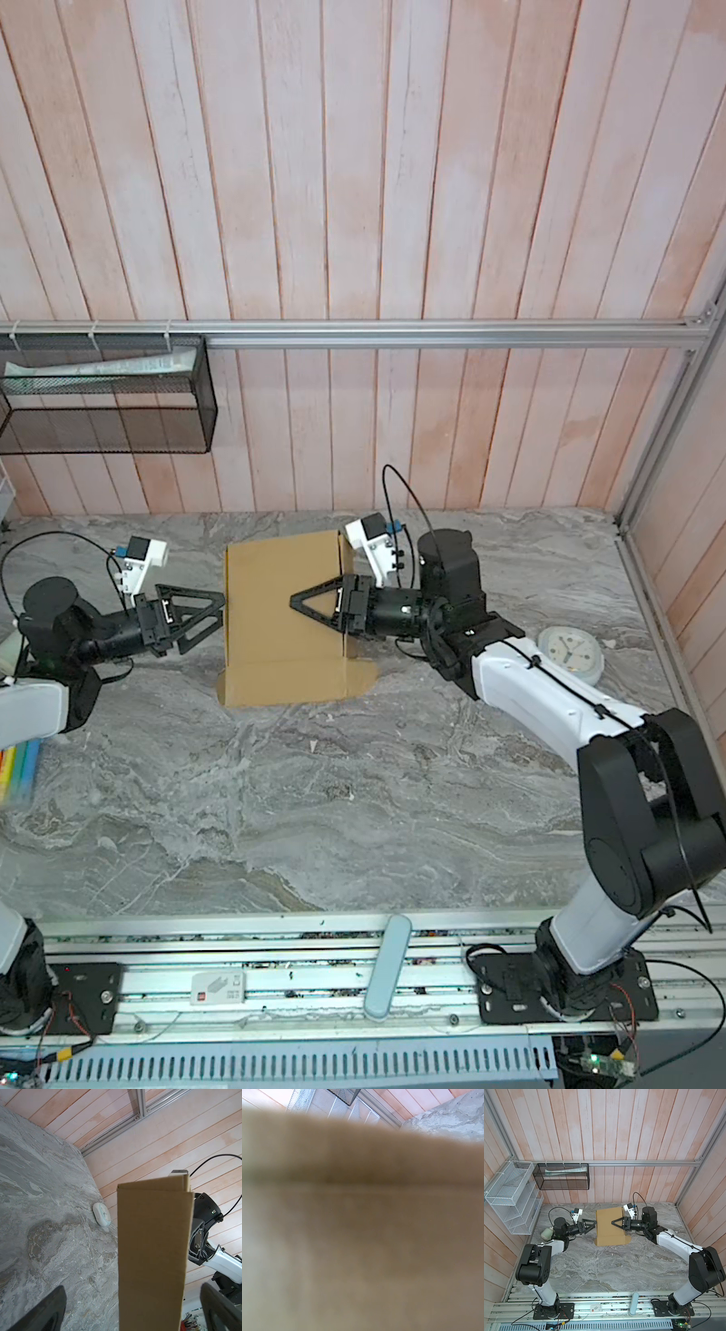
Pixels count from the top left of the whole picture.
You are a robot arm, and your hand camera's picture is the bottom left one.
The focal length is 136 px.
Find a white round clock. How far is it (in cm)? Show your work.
Position in the image: (102, 1214)
Opposite edges: (98, 1202), (106, 1226)
Size in the image = sqrt((106 - 98)**2 + (1226 - 1202)**2) = 25 px
Real size ~ 10.3 cm
Depth = focal length * real size / size in the image = 136 * 10.3 / 25 = 56.0 cm
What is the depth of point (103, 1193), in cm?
81.5
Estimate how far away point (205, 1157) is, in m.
0.732
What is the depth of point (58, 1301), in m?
0.085
